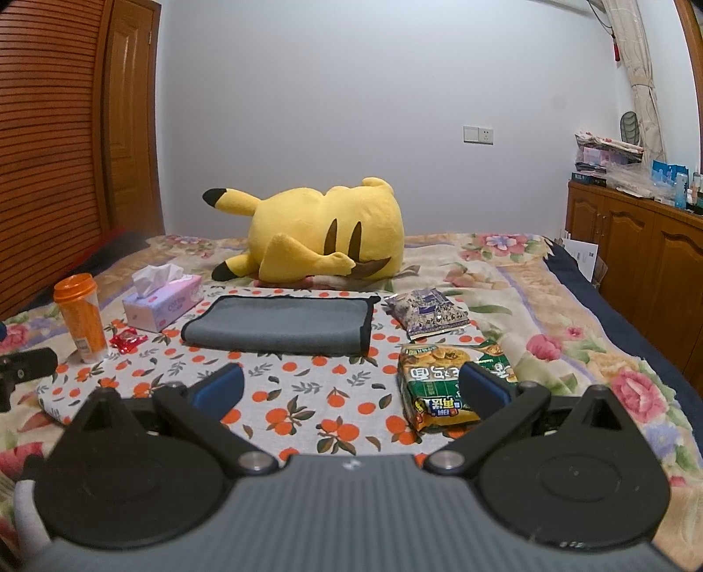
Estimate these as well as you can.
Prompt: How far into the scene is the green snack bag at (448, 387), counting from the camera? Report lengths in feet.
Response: 1.1 feet

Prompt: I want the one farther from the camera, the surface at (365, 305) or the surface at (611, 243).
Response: the surface at (611, 243)

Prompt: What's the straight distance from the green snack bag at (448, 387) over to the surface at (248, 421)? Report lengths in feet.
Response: 0.7 feet

